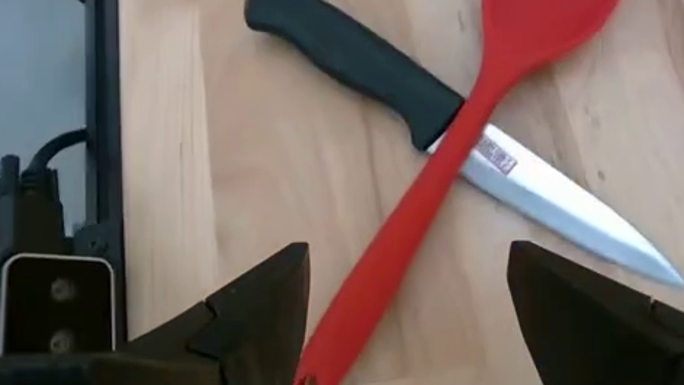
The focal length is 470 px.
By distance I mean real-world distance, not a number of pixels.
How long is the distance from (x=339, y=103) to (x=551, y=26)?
3.21 inches

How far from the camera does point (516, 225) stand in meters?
0.16

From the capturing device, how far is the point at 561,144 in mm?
156

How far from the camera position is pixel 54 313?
162mm

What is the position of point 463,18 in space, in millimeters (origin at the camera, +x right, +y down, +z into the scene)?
(47, -67, 176)

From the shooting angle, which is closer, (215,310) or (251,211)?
(215,310)

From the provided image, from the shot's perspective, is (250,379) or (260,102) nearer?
(250,379)

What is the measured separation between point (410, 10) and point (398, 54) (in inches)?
0.98

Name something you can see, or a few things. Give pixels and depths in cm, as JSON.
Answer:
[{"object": "black-handled knife", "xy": [433, 112], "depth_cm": 16.4}, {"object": "red spoon", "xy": [477, 121], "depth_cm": 15.5}]

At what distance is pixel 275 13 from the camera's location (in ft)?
0.61

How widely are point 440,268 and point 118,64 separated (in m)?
0.18

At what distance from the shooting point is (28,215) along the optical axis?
0.18 metres

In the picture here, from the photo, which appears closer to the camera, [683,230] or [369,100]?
[683,230]

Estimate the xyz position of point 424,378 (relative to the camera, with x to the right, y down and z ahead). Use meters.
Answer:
(0.028, 0.062, 0.156)

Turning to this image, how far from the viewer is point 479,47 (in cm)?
17.2

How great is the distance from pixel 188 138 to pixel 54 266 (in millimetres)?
71

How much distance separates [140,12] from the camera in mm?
228

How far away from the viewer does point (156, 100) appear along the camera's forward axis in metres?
0.21
